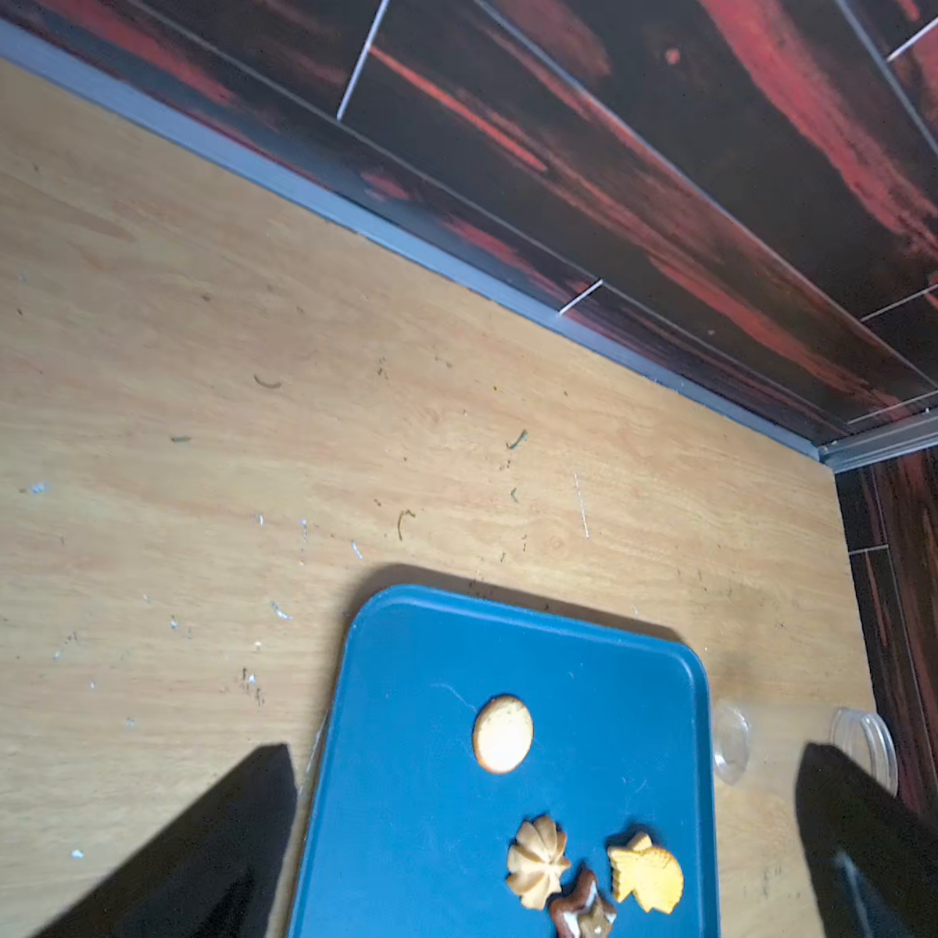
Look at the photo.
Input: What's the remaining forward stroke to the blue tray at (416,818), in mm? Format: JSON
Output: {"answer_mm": 113}
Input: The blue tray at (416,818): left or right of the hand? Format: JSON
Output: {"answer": "left"}
